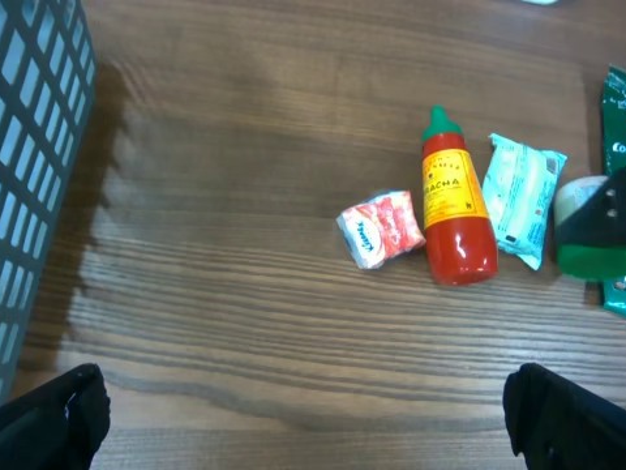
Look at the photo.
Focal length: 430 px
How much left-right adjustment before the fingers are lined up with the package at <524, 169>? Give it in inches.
right: 8.5 in

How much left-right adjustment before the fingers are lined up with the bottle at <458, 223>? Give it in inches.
right: 5.0 in

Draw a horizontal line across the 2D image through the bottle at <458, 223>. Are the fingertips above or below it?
below

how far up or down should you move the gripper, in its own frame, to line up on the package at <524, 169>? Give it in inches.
down: 2.2 in

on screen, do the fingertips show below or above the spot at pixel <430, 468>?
above

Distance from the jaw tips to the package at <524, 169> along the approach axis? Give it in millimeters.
344 mm

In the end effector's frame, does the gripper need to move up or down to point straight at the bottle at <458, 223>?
down

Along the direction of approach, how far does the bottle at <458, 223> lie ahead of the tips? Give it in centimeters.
26.7 cm

